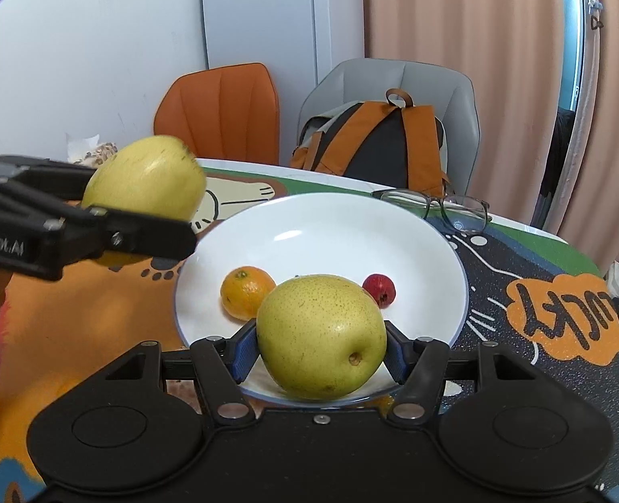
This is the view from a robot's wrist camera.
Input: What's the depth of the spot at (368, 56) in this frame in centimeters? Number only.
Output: 113.7
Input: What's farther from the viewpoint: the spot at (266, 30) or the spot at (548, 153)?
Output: spot at (548, 153)
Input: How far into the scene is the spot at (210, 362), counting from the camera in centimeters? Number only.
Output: 7.9
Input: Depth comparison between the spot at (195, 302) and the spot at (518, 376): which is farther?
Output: spot at (195, 302)
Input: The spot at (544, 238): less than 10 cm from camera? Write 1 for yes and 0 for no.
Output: 0
